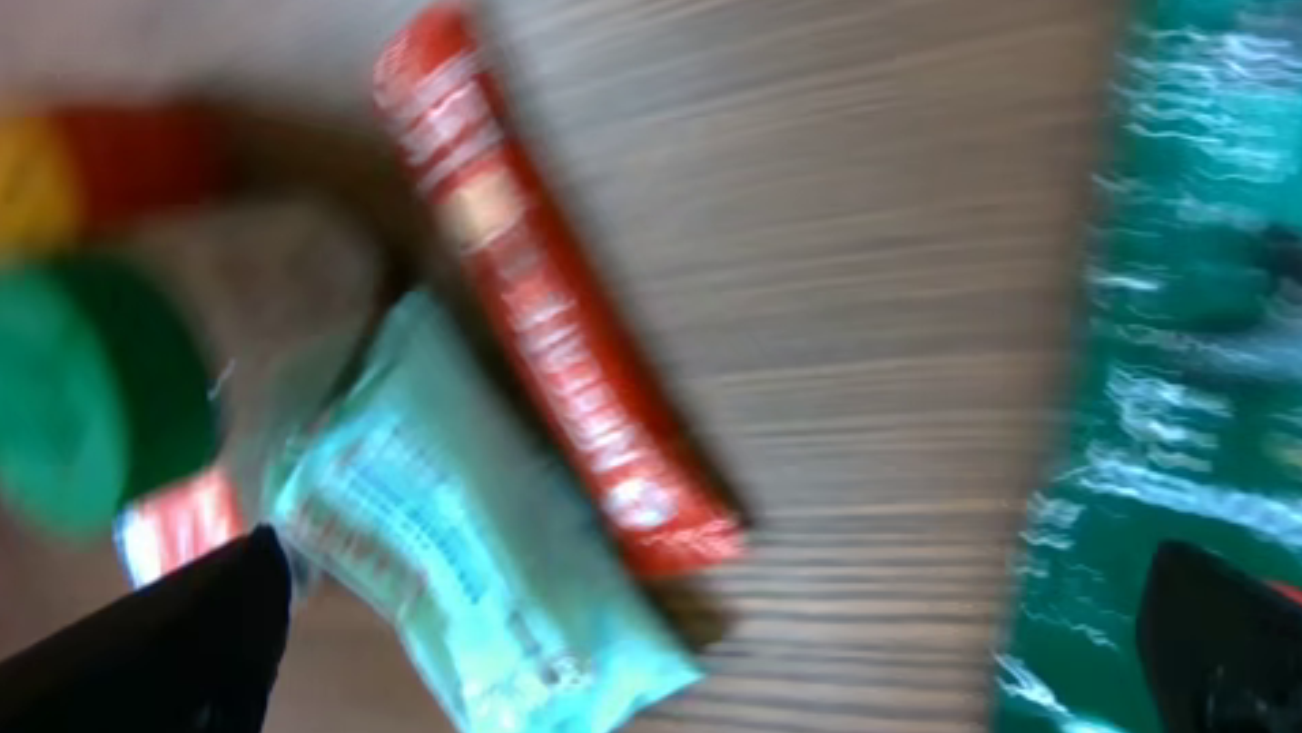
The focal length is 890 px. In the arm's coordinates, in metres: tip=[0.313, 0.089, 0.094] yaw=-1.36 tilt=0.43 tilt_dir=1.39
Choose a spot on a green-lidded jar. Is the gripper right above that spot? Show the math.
Green-lidded jar: pixel (77, 380)
Spot straight below the gripper: (912, 298)
Gap right in the image ≈ -0.156 m
Gap up in the image ≈ -0.015 m
Image right, in the arm's axes = (cos(yaw), sin(yaw)) = (cos(-1.36), sin(-1.36)) = (0.209, -0.978)
Image up, in the arm's axes = (-sin(yaw), cos(yaw)) = (0.978, 0.209)
Move = gap right × image right + gap up × image up = -0.156 × (0.209, -0.978) + (-0.015) × (0.978, 0.209) = (-0.047, 0.149) m
Goal = tip + move = (0.313, 0.089) + (-0.047, 0.149) = (0.266, 0.238) m
Length of the move = √((-0.047)² + 0.149²) = 0.156 m
Lined up (within 0.02 m)? 0.156 ≥ 0.02, so no
